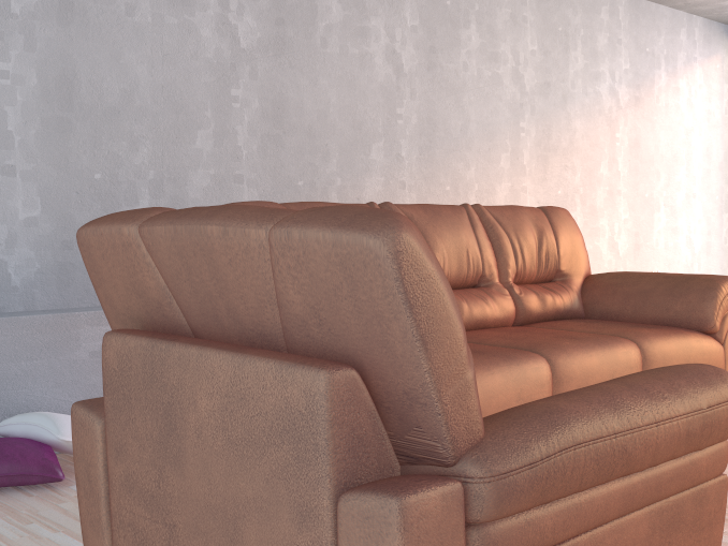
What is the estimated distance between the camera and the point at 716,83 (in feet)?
24.2

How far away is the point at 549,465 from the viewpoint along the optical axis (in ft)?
4.40

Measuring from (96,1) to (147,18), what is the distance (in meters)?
0.23

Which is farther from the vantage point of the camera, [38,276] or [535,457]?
[38,276]

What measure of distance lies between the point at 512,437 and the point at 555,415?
0.10 m

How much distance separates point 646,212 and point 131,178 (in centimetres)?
406

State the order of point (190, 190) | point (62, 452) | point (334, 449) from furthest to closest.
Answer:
point (190, 190)
point (62, 452)
point (334, 449)

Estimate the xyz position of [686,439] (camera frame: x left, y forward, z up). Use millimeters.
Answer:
(-545, 1598, -281)

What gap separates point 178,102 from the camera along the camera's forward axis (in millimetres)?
4177

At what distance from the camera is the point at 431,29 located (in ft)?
17.1

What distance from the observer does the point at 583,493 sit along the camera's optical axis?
144 centimetres

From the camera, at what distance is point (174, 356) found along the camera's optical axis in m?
1.54

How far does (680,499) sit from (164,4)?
10.6 ft

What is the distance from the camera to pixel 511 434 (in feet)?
4.40

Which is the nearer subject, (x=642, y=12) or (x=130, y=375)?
(x=130, y=375)

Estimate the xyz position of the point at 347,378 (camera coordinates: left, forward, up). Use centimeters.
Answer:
(2, 130, -14)

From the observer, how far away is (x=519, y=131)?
575 centimetres

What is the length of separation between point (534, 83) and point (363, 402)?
483 centimetres

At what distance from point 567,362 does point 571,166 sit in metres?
3.12

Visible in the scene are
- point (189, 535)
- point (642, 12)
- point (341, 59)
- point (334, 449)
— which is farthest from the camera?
point (642, 12)

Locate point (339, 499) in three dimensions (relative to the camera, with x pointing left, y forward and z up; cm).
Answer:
(3, 127, -30)

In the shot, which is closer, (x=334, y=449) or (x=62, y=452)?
(x=334, y=449)

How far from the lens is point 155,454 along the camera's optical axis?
1607 millimetres
